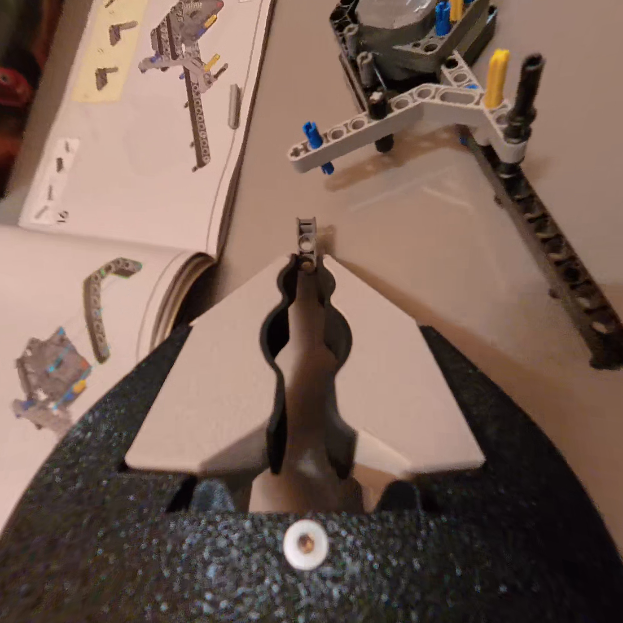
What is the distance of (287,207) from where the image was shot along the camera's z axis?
162 mm

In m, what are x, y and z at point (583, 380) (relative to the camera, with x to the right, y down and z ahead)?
(0.091, 0.022, 0.122)

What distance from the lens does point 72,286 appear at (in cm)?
14.7

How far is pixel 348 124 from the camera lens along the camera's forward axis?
129 millimetres

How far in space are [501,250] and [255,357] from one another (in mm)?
104

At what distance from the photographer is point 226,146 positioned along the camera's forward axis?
174 millimetres

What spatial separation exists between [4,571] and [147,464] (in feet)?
0.069

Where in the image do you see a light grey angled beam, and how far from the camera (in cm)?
[405, 108], 12.2 cm

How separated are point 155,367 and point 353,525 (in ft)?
0.179

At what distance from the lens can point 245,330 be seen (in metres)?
0.095

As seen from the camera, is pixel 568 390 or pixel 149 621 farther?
pixel 568 390

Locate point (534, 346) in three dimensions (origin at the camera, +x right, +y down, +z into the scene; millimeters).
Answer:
(78, 12, 128)

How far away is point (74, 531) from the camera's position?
56 millimetres

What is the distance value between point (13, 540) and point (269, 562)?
0.039 meters

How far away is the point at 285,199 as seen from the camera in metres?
0.163

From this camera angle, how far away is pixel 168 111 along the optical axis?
0.188 m
